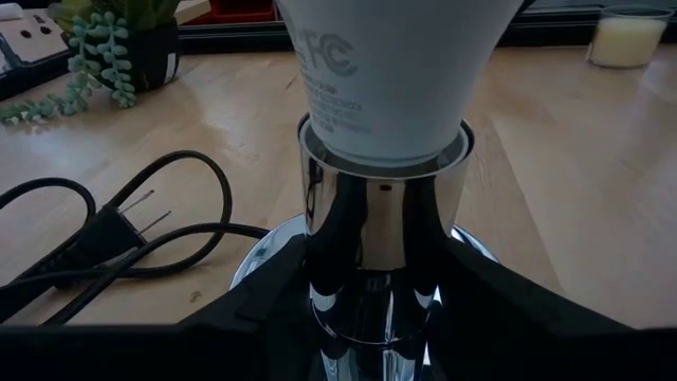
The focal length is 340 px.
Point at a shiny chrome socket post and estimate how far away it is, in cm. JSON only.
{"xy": [379, 210], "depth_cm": 7.5}
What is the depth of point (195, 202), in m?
0.192
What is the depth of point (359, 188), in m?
0.073
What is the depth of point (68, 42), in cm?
28.6
